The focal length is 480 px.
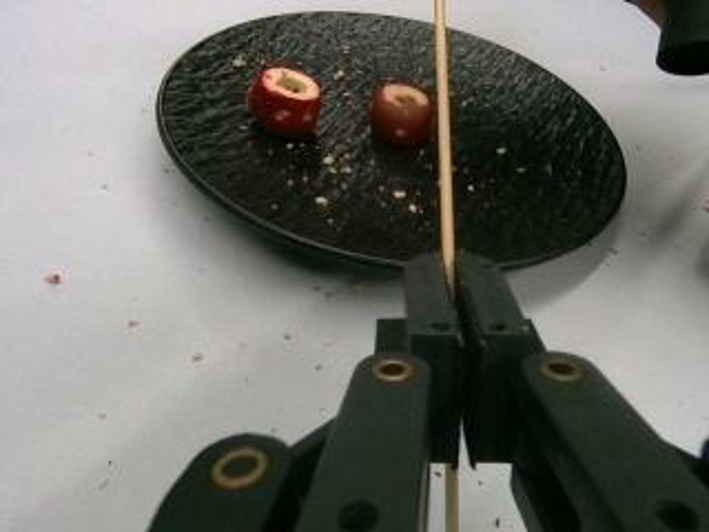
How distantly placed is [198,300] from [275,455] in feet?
0.366

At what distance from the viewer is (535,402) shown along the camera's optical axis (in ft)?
0.207

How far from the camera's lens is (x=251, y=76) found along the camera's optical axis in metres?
0.239

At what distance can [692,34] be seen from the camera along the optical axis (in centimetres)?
14.3

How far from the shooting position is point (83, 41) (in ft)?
0.895

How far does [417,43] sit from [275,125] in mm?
128

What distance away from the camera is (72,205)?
18.7 centimetres

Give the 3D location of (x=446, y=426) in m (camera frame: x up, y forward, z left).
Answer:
(-0.026, 0.078, -0.015)

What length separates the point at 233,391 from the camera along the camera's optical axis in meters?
0.142

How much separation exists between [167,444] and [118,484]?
0.013 metres

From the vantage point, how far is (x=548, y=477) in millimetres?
65

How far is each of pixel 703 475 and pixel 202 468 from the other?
0.060 m

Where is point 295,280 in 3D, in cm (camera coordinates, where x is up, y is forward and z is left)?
(-0.5, 17.2, 2.0)

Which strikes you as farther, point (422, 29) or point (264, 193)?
point (422, 29)

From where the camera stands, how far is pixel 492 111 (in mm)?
251

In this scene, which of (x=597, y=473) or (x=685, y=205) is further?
(x=685, y=205)

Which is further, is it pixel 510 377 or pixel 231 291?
pixel 231 291

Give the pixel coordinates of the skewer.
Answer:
(444, 134)
